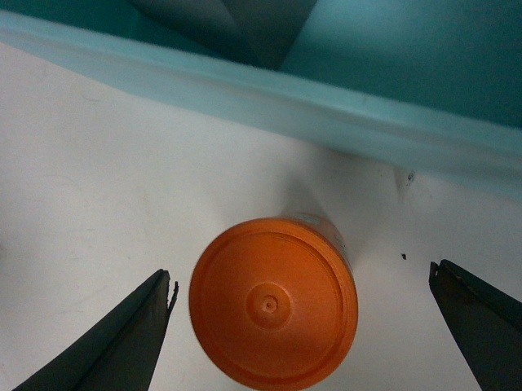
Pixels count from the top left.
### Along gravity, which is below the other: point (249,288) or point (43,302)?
Point (43,302)

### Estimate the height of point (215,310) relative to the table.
0.079 meters

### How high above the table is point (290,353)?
0.079 meters

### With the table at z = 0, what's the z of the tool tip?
0.064 meters

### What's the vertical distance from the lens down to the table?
0.164 meters

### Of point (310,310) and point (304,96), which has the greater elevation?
Point (304,96)

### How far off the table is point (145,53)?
0.102 meters

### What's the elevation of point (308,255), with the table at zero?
0.079 meters

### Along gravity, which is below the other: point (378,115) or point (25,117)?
Point (25,117)

